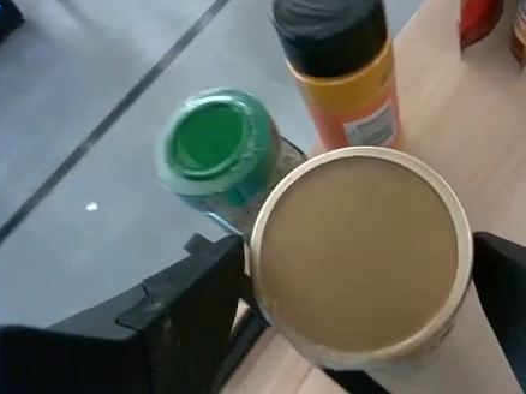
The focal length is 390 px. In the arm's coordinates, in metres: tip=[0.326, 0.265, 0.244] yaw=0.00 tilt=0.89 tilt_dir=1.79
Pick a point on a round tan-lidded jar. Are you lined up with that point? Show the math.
Round tan-lidded jar: pixel (360, 239)
Spot straight below the gripper: (352, 248)
Offset right in the image: about 0.004 m
Offset up in the image: about -0.001 m
Image right, in the arm's axes = (cos(yaw), sin(yaw)) = (cos(0.00), sin(0.00)) = (1.000, 0.000)
Image up, in the arm's axes = (-sin(yaw), cos(yaw)) = (0.000, 1.000)
Move = offset right * image right + offset up * image up = 0.004 * (1.000, 0.000) + (-0.001) * (0.000, 1.000) = (0.004, -0.001) m
New position = tip + move = (0.326, 0.265) + (0.004, -0.001) = (0.330, 0.264) m
Length of the move = sqrt(0.004^2 + (-0.001)^2) = 0.004 m
Lined up (within 0.02 m)? 0.004 < 0.02, so yes
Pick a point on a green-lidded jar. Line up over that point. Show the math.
Green-lidded jar: pixel (225, 159)
Spot straight below the gripper: (352, 248)
Offset right in the image: about -0.041 m
Offset up in the image: about 0.034 m
Image right, in the arm's axes = (cos(yaw), sin(yaw)) = (cos(0.00), sin(0.00)) = (1.000, 0.000)
Image up, in the arm's axes = (-sin(yaw), cos(yaw)) = (0.000, 1.000)
Move = offset right * image right + offset up * image up = -0.041 * (1.000, 0.000) + 0.034 * (0.000, 1.000) = (-0.041, 0.034) m
New position = tip + move = (0.326, 0.265) + (-0.041, 0.034) = (0.285, 0.299) m
Length of the move = sqrt((-0.041)^2 + 0.034^2) = 0.053 m
Lined up before moving (within 0.02 m)? 0.053 >= 0.02, so no
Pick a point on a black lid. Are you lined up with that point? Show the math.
Black lid: pixel (329, 19)
Spot straight below the gripper: (352, 248)
Offset right in the image: about -0.003 m
Offset up in the image: about 0.085 m
Image right, in the arm's axes = (cos(yaw), sin(yaw)) = (cos(0.00), sin(0.00)) = (1.000, 0.000)
Image up, in the arm's axes = (-sin(yaw), cos(yaw)) = (0.000, 1.000)
Move = offset right * image right + offset up * image up = -0.003 * (1.000, 0.000) + 0.085 * (0.000, 1.000) = (-0.003, 0.085) m
New position = tip + move = (0.326, 0.265) + (-0.003, 0.085) = (0.323, 0.350) m
Length of the move = sqrt((-0.003)^2 + 0.085^2) = 0.085 m
Lined up (within 0.02 m)? 0.085 >= 0.02, so no
